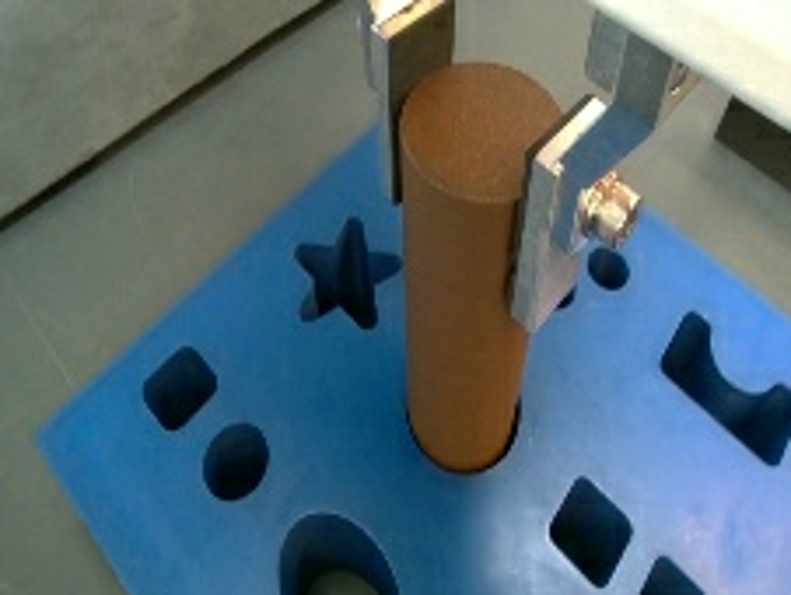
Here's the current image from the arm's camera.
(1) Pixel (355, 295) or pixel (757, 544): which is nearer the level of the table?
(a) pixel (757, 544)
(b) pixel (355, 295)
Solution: b
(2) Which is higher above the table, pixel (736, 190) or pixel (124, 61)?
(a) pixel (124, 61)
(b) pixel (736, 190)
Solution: a
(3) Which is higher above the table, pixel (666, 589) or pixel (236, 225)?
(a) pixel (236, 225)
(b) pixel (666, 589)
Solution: b
